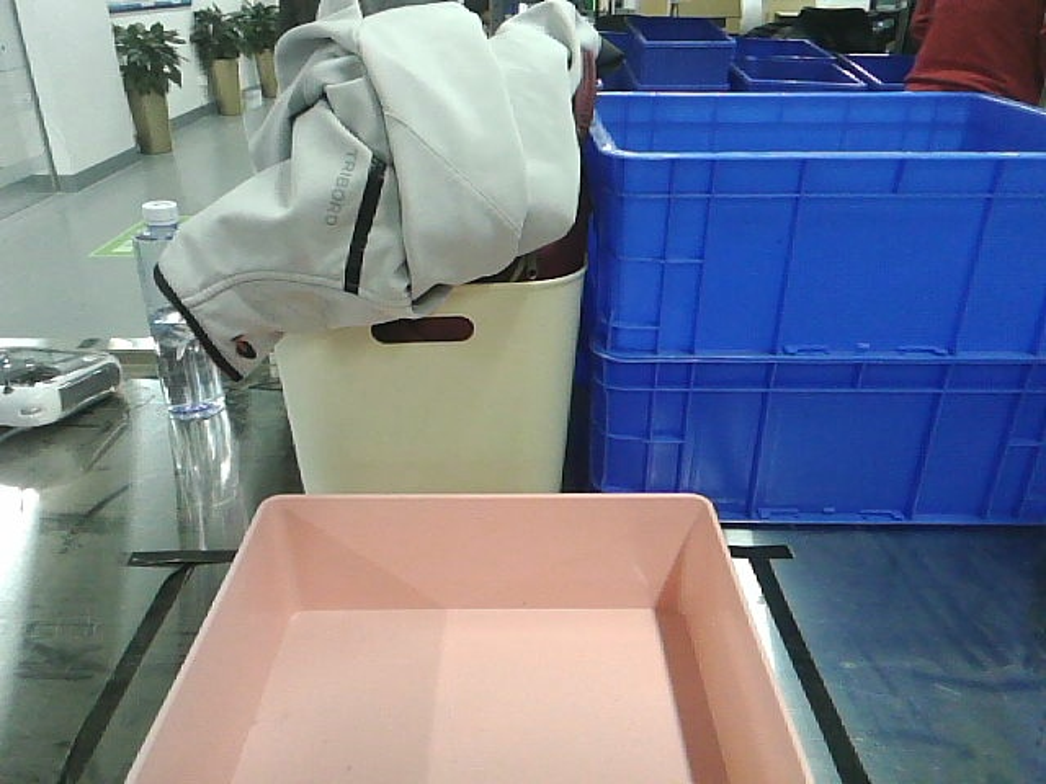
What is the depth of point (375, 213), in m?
0.49
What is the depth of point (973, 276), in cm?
61.1
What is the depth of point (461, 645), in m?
0.58
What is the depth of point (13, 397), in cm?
81.7
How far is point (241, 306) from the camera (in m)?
0.51
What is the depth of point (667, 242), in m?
0.60
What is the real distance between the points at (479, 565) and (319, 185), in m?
0.29
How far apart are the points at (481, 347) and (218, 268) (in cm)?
20.2
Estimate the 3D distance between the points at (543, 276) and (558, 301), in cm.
2.4
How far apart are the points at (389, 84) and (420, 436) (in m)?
0.28
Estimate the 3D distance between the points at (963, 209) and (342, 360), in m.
0.47
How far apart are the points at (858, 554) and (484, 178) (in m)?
0.45
